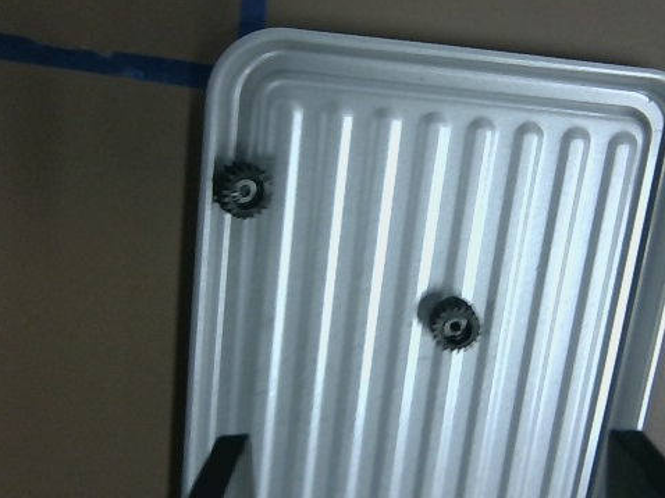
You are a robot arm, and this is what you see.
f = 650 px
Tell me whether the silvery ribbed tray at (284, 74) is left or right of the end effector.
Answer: Left
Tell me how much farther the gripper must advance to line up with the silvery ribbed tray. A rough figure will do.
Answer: About 4 in
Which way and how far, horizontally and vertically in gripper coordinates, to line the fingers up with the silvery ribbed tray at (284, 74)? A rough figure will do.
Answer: Left: 2 in / up: 4 in
